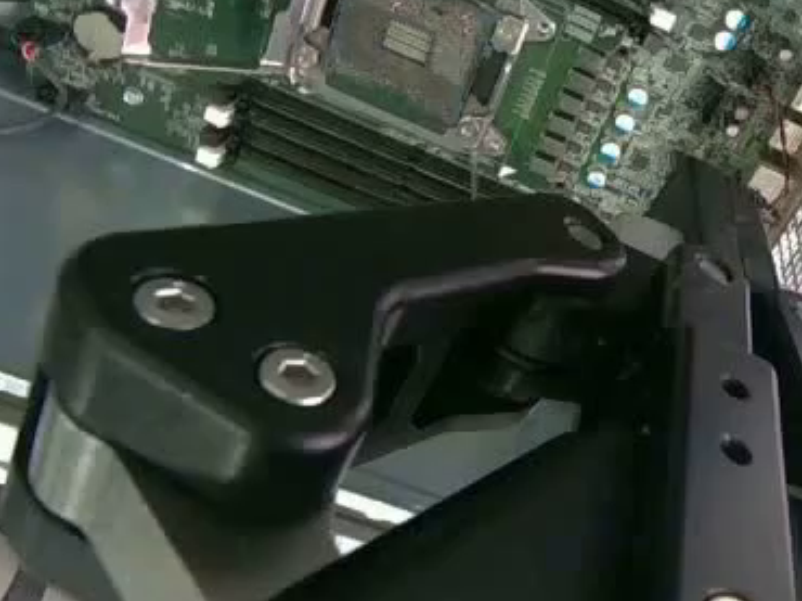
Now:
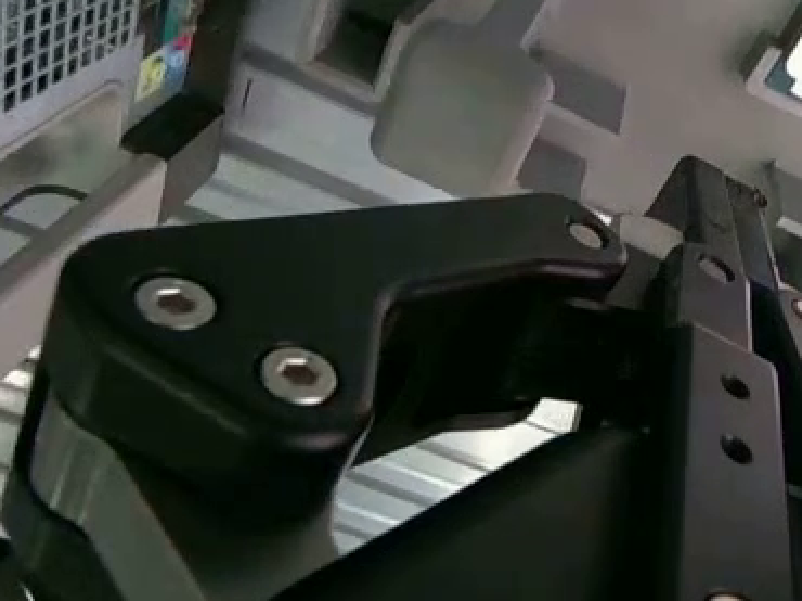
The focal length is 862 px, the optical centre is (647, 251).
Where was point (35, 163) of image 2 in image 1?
hidden
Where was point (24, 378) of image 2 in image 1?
hidden
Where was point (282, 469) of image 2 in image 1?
on the gripper
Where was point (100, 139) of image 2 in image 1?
hidden
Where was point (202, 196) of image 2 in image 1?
hidden
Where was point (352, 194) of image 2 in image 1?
hidden
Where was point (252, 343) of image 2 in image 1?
on the gripper
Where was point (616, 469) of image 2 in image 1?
on the gripper
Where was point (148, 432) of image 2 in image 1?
on the gripper
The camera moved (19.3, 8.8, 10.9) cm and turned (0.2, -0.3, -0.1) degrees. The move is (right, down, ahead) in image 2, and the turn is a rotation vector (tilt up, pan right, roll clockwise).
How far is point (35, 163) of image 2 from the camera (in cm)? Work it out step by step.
Same point in image 1: hidden, so can't triangulate
Depth ≈ 23.2 cm
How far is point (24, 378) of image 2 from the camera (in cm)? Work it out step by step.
Same point in image 1: hidden, so can't triangulate
Depth ≈ 39.9 cm
